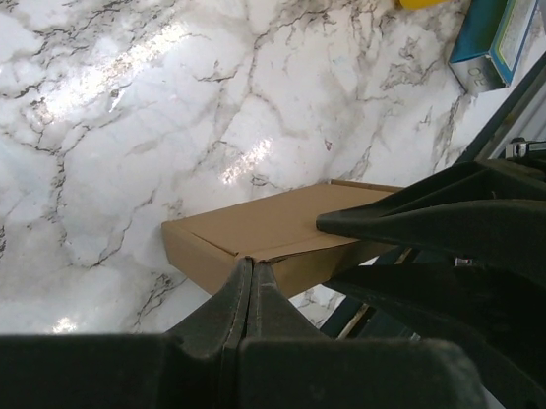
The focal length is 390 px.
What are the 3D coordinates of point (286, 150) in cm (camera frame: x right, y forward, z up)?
(1.0, 27.4, 3.8)

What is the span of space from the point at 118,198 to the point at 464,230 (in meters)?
0.170

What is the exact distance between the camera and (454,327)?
13.5 centimetres

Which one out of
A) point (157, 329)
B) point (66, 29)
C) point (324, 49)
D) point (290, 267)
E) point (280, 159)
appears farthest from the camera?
point (324, 49)

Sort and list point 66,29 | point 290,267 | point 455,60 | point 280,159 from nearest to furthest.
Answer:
point 290,267 → point 66,29 → point 280,159 → point 455,60

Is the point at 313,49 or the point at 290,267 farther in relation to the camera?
the point at 313,49

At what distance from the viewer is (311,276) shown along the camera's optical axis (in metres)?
0.174

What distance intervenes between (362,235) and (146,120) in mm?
136

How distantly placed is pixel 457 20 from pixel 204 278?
0.376m

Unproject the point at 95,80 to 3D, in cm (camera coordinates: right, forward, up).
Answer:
(-9.3, 20.3, 6.5)

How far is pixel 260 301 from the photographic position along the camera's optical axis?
99 millimetres

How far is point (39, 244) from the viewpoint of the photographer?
0.618ft

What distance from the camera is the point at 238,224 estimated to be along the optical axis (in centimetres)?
20.5

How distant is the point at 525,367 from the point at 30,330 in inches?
8.22

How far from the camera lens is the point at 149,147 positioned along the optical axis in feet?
0.720

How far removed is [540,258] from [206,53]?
0.682 feet

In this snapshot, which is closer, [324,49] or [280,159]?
[280,159]

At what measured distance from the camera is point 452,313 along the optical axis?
0.462 ft

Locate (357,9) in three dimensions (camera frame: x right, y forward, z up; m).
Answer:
(0.068, 0.313, 0.156)

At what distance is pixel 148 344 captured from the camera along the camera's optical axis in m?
0.034

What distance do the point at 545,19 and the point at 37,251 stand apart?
2.060 feet

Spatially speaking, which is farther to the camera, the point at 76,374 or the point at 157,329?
the point at 157,329

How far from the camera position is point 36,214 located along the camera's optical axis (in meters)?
0.188
